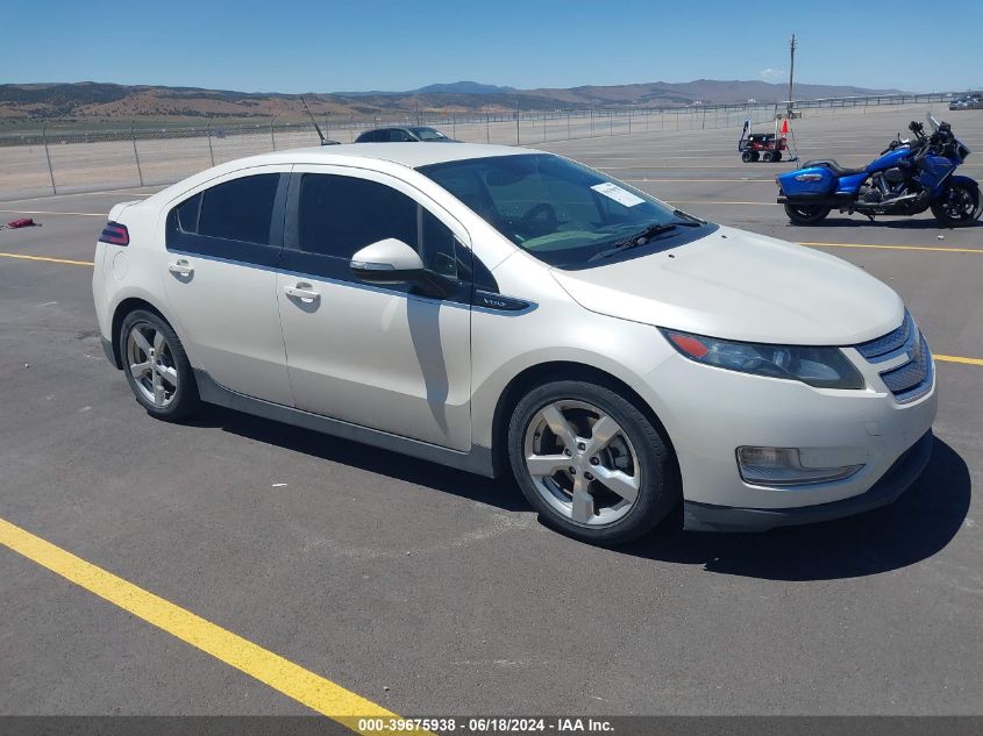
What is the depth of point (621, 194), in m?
4.781
